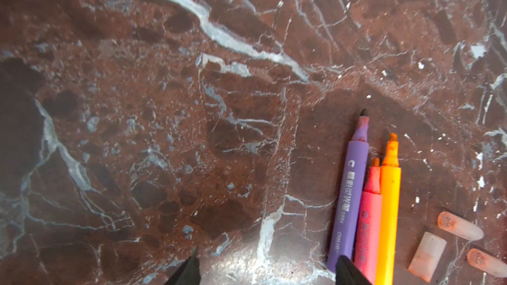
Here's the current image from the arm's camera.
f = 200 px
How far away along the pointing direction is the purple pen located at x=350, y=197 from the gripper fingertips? 5.8cm
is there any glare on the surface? yes, some near the bottom
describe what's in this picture a few colorful pens and some small pale pinkish pieces that look like caps are lying on a reddish-brown marble surface with white veins.
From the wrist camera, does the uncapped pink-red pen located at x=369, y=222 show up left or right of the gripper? Right
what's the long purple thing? it's a pen with a dark tip.
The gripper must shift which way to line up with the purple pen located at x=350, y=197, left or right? Right
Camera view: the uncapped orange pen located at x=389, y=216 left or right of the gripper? Right
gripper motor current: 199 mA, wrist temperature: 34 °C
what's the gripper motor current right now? 199 mA
